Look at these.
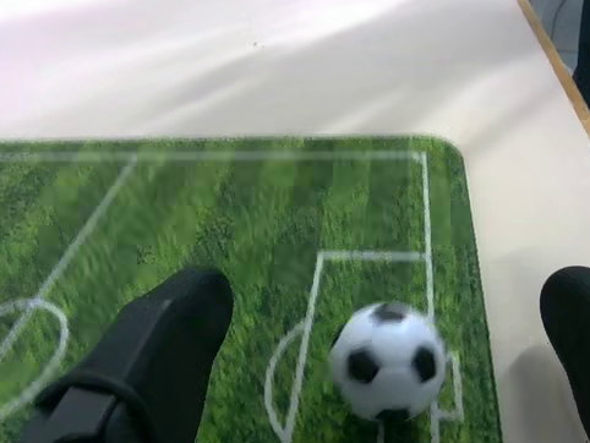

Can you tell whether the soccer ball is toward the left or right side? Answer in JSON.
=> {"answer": "right"}
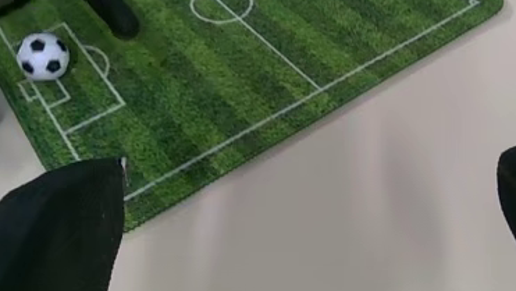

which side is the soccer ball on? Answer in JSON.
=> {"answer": "left"}
